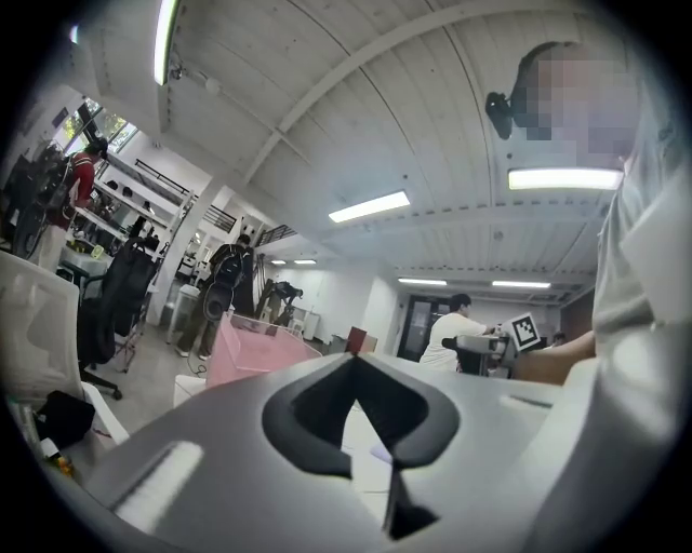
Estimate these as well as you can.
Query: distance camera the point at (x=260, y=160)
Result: 1.82 m
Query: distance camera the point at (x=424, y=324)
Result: 5.15 m
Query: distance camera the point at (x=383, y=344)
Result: 4.52 m
